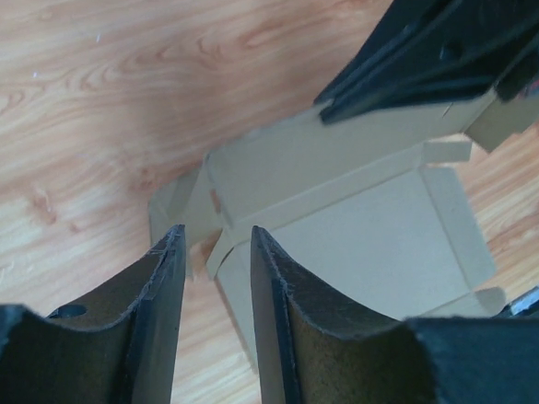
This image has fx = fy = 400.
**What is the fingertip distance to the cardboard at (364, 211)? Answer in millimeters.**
roughly 273 millimeters

